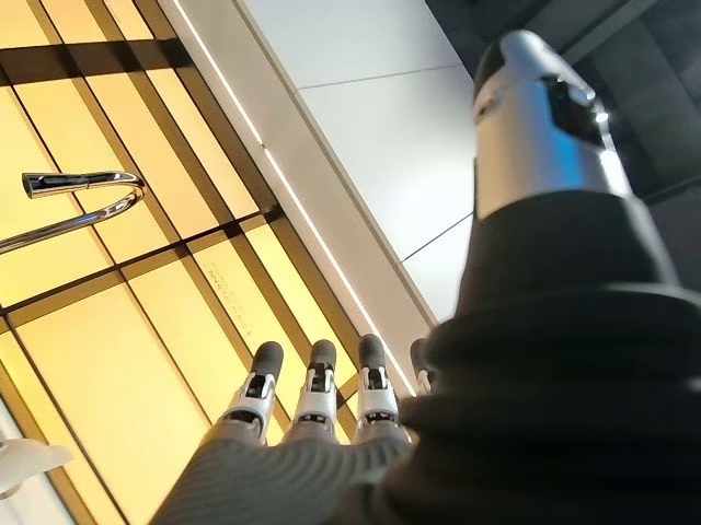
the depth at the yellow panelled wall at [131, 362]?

Approximately 73.2 centimetres.

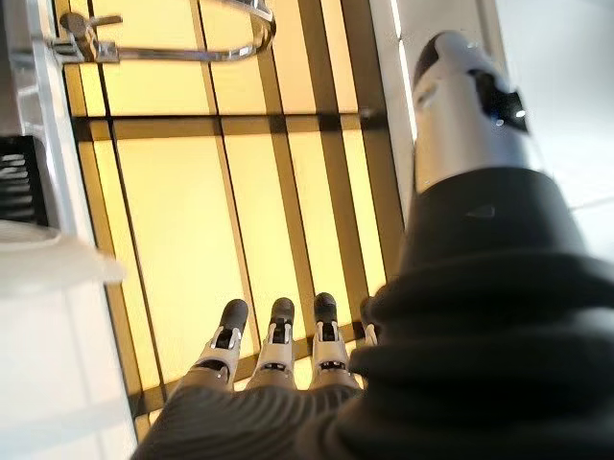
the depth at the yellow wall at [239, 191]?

Approximately 69.5 centimetres.

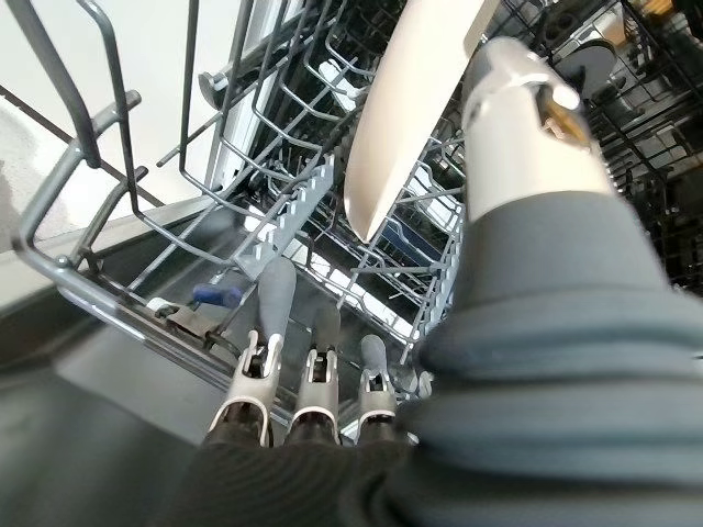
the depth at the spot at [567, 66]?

Approximately 39.6 centimetres.

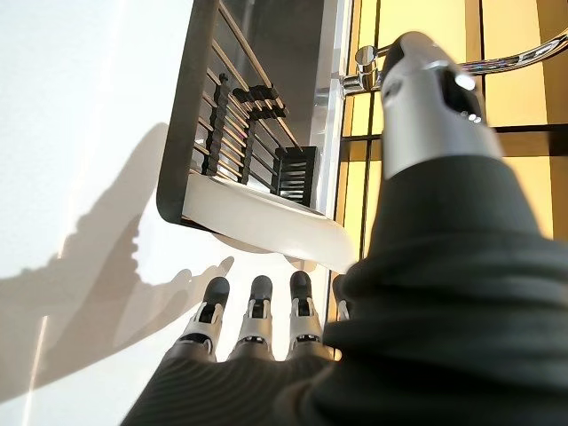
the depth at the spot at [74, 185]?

Approximately 11.7 centimetres.

